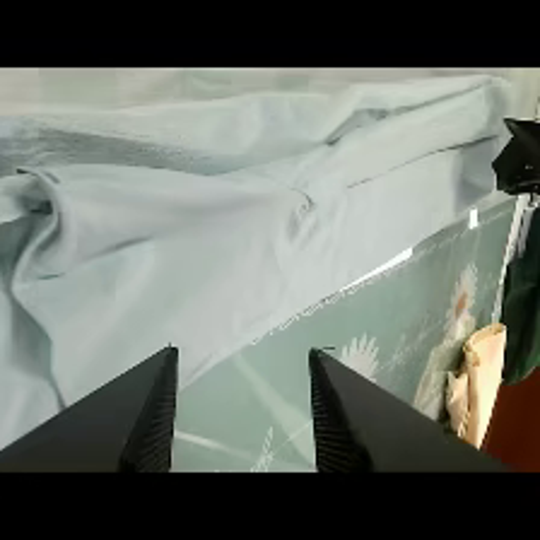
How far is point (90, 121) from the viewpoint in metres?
0.255

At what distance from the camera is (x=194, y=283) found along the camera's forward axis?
0.341 metres

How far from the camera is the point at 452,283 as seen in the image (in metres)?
0.731

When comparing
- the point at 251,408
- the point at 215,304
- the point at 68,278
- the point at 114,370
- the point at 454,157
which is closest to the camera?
the point at 68,278

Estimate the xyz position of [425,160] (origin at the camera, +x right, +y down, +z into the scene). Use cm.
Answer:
(16.6, -11.4, 55.3)

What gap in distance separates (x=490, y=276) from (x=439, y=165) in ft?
1.172

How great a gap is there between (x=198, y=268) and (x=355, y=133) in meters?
0.179

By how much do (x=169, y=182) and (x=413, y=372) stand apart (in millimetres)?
496

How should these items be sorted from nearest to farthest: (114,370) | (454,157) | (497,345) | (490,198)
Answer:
(114,370), (454,157), (490,198), (497,345)

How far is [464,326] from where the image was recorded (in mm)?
838

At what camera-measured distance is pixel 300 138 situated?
1.257 feet

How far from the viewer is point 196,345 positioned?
0.359 meters

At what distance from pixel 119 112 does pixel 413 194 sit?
14.13 inches

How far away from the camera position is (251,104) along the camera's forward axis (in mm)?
336

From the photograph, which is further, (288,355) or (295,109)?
(288,355)

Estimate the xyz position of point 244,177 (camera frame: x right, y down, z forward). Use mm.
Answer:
(-4, -62, 350)

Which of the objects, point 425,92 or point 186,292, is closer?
point 186,292

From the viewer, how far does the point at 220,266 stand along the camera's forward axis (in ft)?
1.166

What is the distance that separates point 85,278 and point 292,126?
17.3 cm

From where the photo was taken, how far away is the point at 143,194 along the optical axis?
290 mm

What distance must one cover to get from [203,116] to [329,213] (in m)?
0.161

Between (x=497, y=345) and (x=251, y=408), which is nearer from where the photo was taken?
(x=251, y=408)

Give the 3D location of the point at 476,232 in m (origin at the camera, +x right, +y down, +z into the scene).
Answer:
(0.292, -0.061, 0.754)
